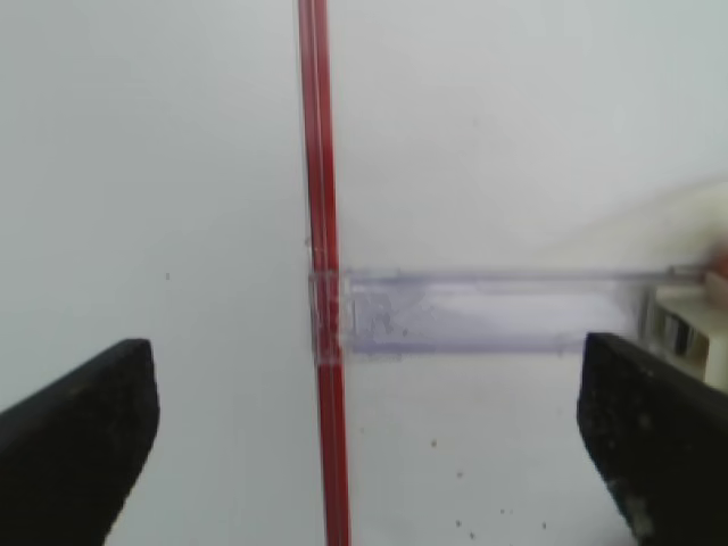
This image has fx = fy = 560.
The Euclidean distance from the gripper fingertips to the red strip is 0.14 m.
